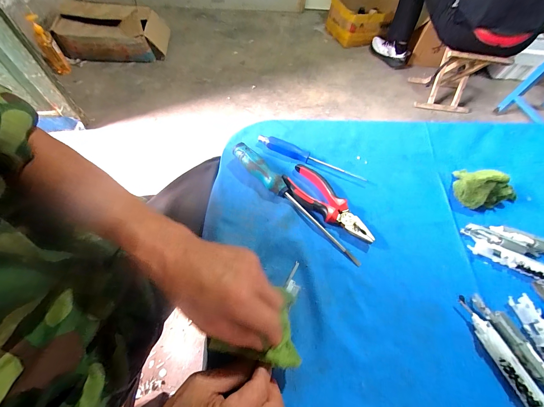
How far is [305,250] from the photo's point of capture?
0.342 metres

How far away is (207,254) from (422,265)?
11.64 inches

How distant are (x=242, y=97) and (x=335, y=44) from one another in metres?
0.827

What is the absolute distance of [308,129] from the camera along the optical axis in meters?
0.460

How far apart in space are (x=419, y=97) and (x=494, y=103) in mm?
447

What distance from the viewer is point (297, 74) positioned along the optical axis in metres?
1.550

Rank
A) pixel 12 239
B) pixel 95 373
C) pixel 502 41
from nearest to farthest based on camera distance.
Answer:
pixel 12 239
pixel 95 373
pixel 502 41

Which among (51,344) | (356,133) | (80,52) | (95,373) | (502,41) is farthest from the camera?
(80,52)

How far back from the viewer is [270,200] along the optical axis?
15.10 inches

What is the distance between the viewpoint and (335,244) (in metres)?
0.353

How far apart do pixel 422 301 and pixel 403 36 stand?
1.712 m

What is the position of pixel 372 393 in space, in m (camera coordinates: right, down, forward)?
(0.109, 0.207, 0.271)

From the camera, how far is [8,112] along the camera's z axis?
0.783 feet

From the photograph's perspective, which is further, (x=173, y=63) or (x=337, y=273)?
(x=173, y=63)

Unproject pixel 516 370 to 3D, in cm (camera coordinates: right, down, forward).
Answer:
(27.1, 18.5, 27.6)

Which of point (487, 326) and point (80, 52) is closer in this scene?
point (487, 326)

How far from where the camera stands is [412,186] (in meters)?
0.414

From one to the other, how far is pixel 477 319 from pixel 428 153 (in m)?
0.270

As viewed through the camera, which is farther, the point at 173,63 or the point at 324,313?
the point at 173,63

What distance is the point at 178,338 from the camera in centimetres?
83.4

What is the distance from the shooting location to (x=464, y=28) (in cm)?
121.7

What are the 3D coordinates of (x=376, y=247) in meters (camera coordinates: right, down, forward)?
(0.151, 0.063, 0.360)

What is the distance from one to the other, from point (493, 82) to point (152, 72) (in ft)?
7.151
